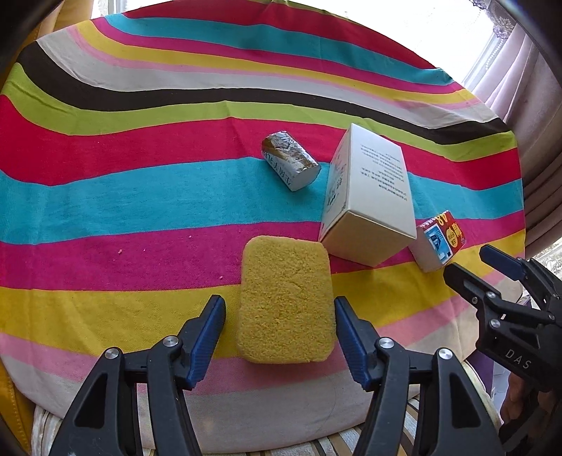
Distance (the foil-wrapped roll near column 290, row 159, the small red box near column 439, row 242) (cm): 14.2
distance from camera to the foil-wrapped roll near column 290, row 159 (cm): 15.3
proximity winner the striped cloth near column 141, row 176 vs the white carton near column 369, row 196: white carton
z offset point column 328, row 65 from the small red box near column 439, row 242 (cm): 17.9
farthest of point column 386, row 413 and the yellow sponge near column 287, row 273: yellow sponge near column 287, row 273
